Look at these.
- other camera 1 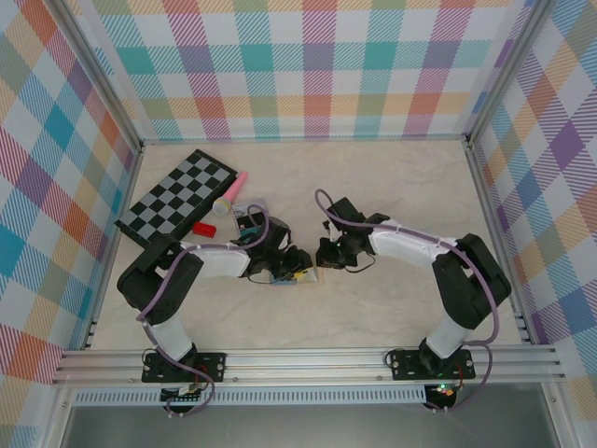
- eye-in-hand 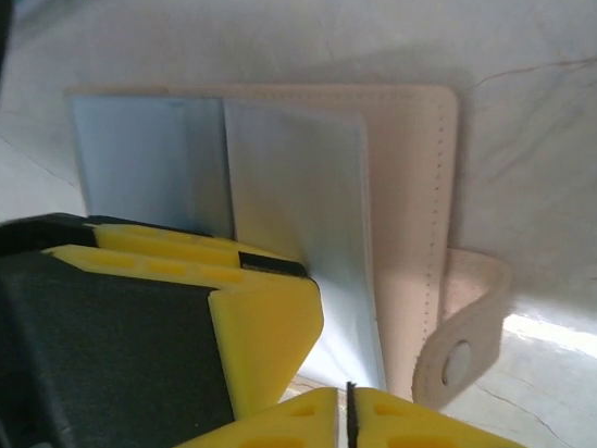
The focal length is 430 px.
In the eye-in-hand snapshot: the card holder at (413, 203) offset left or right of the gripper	Right: 0.019 m
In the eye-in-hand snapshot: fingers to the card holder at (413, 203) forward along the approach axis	0.044 m
